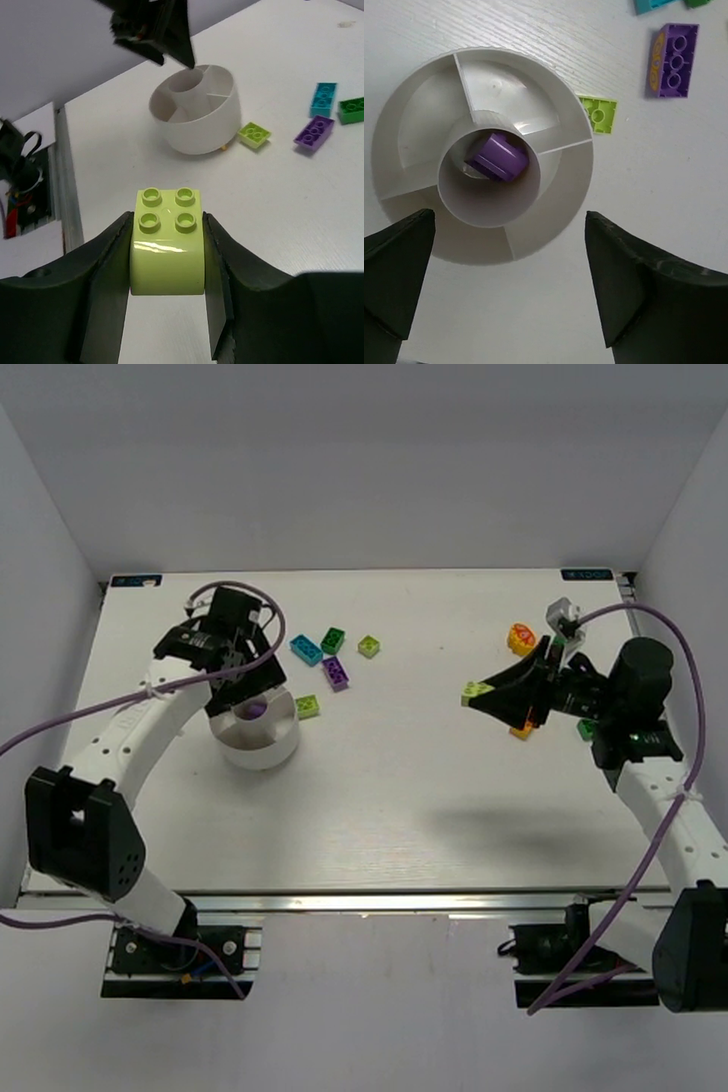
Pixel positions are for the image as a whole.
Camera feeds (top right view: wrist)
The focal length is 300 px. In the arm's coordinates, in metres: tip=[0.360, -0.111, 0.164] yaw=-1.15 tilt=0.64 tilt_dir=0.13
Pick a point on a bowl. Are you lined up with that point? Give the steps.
Bowl: pixel (417, 126)
Where the gripper would land if it went straight down: (493, 182)
Error right in the picture ≈ -0.057 m
Error up in the picture ≈ 0.032 m
Picture right, in the arm's axes = (cos(yaw), sin(yaw)) = (cos(-1.15), sin(-1.15)) = (0.408, -0.913)
Picture up, in the arm's axes = (-sin(yaw), cos(yaw)) = (0.913, 0.408)
Move = error right × picture right + error up × picture up = -0.057 × (0.408, -0.913) + 0.032 × (0.913, 0.408) = (0.006, 0.065) m
New position = tip + move = (0.360, -0.111) + (0.006, 0.065) = (0.366, -0.046) m
Length of the move = √(0.006² + 0.065²) = 0.065 m
Lined up (within 0.02 m)? 0.065 ≥ 0.02, so no
